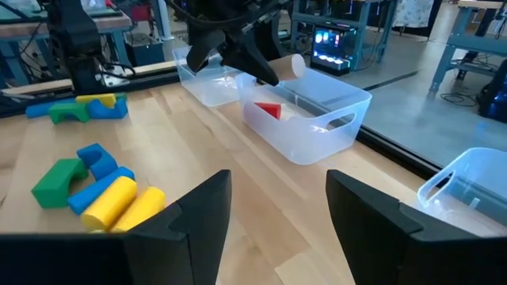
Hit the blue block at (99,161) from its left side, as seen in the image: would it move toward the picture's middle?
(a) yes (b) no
(a)
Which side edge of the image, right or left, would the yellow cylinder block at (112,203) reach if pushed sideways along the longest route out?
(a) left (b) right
(b)
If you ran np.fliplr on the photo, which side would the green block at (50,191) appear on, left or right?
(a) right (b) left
(a)
